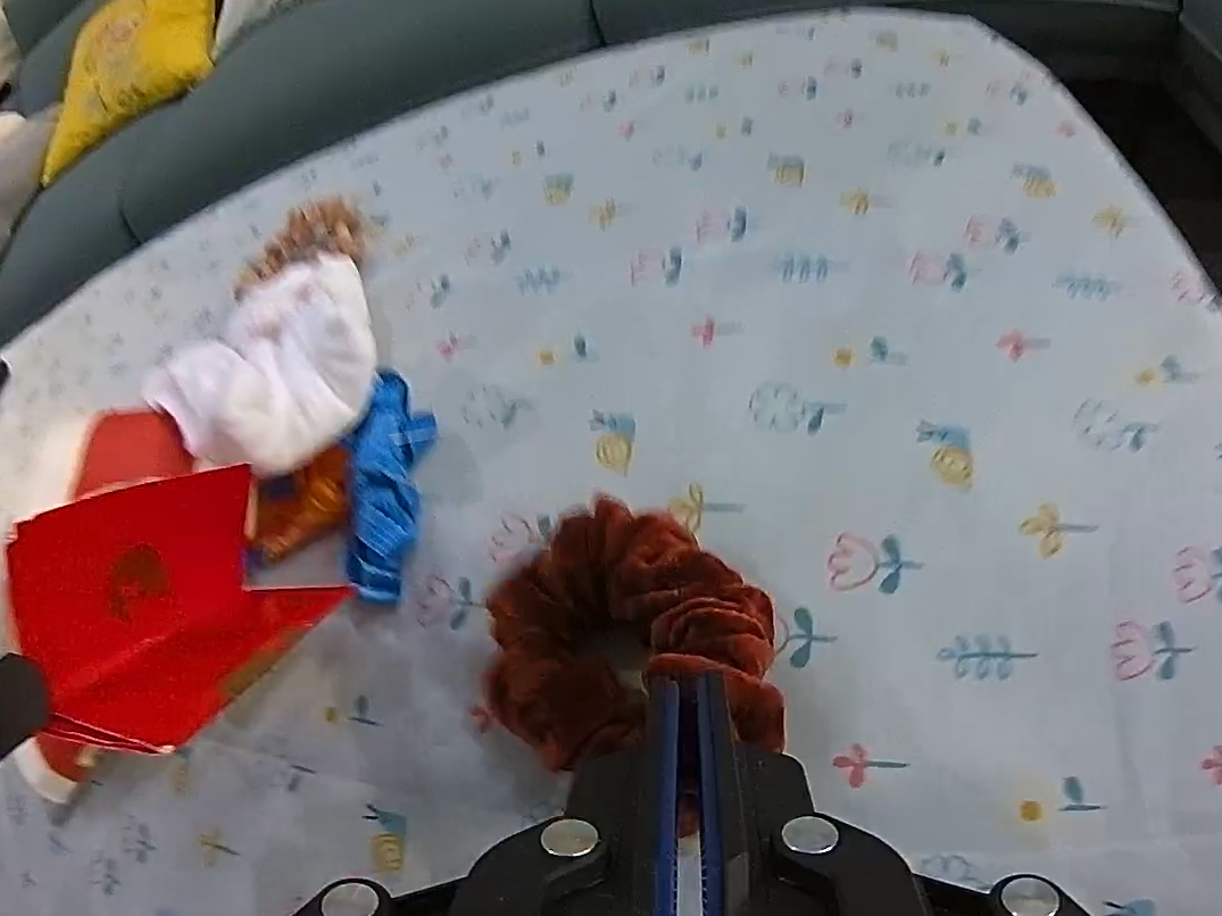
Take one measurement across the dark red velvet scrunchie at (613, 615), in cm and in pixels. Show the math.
True size ~ 6.8 cm
Edges: (494, 643), (775, 615)
Apparent size = sqrt((775 - 494)**2 + (643 - 615)**2) = 282 px
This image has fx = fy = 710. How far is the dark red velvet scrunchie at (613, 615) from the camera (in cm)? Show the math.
Depth = focal length * true size / apparent size = 710 * 6.8 / 282 = 17.1 cm
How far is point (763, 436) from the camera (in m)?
0.200
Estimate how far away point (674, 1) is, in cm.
56.6
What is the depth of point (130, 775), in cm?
19.4
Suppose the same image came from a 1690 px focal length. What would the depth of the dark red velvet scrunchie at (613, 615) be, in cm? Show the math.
Depth = focal length * true size / apparent size = 1690 * 6.8 / 282 = 40.8 cm
